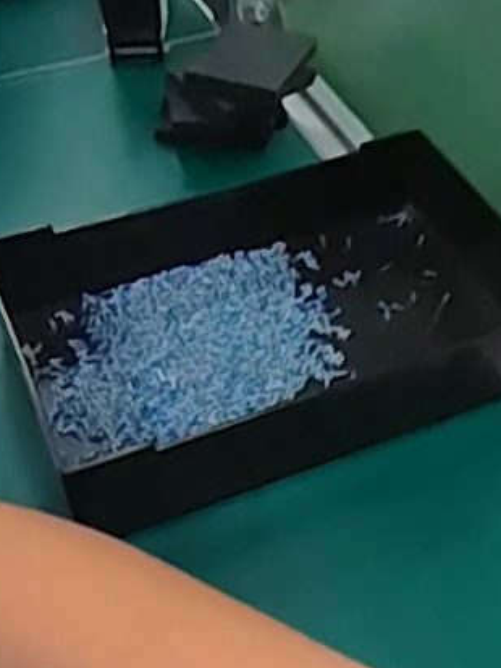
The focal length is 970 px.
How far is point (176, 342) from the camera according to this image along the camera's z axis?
50.6cm

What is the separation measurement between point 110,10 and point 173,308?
0.938ft

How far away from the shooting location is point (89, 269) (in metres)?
0.528

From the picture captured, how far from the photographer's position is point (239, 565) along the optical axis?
1.401 ft

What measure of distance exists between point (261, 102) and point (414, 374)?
0.240m

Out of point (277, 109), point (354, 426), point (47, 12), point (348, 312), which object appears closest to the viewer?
point (354, 426)

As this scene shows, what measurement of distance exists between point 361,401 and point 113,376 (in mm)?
130

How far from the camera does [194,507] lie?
0.442m

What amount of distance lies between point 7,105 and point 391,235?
1.094 feet

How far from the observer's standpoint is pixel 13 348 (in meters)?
0.518

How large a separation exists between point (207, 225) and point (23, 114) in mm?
276

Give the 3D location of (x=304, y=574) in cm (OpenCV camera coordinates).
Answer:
(2.5, 10.9, 43.2)

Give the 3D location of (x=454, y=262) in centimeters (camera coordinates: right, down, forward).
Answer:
(11.6, -3.9, 54.9)

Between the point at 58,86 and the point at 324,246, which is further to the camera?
the point at 58,86

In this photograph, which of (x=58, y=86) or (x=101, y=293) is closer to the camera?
(x=101, y=293)

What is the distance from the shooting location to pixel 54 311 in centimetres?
52.7

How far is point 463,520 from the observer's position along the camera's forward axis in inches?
17.91

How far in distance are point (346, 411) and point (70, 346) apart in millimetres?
152

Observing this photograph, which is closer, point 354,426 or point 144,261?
point 354,426

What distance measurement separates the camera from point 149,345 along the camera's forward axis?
50.6 centimetres

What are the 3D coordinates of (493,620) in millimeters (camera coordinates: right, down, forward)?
(113, 133, 436)

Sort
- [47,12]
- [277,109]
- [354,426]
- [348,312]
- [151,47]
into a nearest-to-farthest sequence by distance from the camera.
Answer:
[354,426] < [348,312] < [277,109] < [151,47] < [47,12]

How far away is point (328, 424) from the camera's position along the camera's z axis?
44.4 cm
